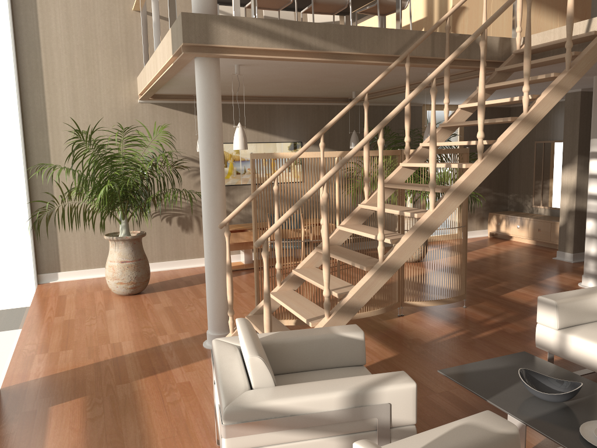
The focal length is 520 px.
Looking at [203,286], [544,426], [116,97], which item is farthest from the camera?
[116,97]

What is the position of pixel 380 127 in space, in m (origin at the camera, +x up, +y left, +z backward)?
(0.64, -0.54, -3.42)

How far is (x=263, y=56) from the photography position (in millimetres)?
4142

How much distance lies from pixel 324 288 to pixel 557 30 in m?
3.33

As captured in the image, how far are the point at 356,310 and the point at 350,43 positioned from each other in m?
2.32

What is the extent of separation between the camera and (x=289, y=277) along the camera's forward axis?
432 centimetres

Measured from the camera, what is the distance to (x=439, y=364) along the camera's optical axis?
3978 mm

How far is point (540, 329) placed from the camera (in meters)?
3.72

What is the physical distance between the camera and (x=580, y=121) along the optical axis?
7096 millimetres

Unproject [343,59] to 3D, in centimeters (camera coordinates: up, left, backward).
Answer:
(142, -39, -447)

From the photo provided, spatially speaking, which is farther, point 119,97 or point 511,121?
point 119,97

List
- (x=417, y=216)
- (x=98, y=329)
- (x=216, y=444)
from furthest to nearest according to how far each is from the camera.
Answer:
(x=98, y=329) > (x=417, y=216) > (x=216, y=444)

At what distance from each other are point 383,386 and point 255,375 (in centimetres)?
59

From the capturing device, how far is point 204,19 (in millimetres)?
3936

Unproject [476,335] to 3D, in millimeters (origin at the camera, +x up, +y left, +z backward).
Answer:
(-986, -1567, -4565)

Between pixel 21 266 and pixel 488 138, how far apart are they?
25.7ft

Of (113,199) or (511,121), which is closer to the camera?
(511,121)

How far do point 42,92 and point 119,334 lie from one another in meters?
3.65

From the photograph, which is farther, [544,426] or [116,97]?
[116,97]

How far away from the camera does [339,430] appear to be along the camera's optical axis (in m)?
2.31

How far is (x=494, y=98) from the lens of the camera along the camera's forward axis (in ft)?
26.7

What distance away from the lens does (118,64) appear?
6.94 metres

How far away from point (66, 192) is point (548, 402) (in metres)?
5.99
